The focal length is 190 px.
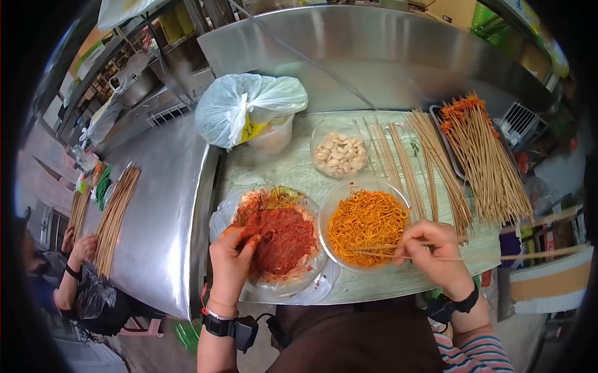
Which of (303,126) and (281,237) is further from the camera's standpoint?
(303,126)

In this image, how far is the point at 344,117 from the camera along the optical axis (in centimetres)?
55.4

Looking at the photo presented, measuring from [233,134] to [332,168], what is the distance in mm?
238

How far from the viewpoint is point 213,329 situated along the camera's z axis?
0.233 meters

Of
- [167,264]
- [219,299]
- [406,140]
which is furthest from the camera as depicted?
[406,140]

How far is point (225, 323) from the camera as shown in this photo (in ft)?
0.808

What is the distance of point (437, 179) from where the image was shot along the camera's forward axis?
446 mm

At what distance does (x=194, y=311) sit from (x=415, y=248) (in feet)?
1.328

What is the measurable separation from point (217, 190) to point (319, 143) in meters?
0.314

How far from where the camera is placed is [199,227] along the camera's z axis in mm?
386

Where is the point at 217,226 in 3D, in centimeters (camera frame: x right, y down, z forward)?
(-21.6, 7.1, 42.1)

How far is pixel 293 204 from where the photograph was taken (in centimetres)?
41.7

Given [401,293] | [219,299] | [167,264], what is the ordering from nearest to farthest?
1. [219,299]
2. [167,264]
3. [401,293]

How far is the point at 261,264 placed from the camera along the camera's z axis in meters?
0.397

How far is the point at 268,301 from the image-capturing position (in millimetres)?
369

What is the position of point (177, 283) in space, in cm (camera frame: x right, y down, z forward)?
(-27.0, 17.8, 29.7)

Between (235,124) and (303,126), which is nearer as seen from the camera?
(235,124)

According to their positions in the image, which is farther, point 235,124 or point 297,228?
point 297,228

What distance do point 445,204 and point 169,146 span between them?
799 millimetres

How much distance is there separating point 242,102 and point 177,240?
32.7 centimetres

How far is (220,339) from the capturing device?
229mm

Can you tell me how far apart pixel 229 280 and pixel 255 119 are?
0.337 metres

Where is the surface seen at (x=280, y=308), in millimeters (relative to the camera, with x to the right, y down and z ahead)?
(-78, 314, 472)
